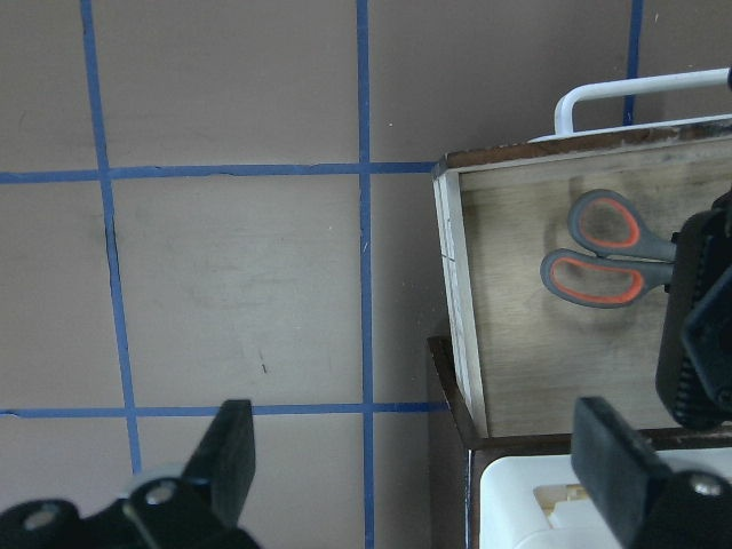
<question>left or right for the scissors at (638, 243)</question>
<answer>Right</answer>
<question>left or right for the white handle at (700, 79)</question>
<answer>Right</answer>
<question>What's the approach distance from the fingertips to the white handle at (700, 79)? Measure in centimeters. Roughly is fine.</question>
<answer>22 centimeters</answer>
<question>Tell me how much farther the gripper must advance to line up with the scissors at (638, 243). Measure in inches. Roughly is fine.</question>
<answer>9 inches</answer>
